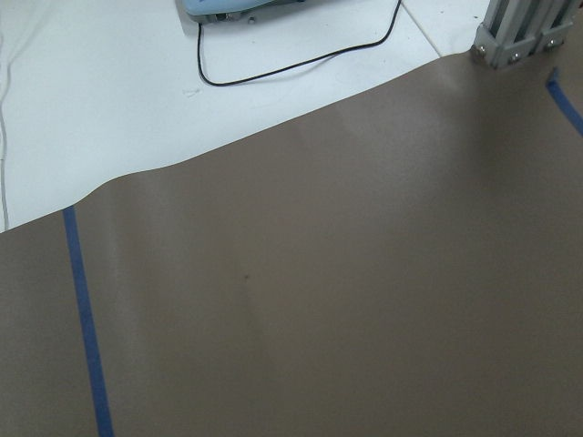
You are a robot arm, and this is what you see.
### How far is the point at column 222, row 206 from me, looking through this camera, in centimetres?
33.4 cm.

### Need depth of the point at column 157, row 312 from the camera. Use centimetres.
30.5 cm.

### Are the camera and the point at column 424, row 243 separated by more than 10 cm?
Yes.

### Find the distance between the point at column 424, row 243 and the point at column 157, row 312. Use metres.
0.197 m.

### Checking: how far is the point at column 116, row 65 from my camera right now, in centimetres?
56.2 cm.

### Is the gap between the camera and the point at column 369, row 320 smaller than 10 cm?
No.

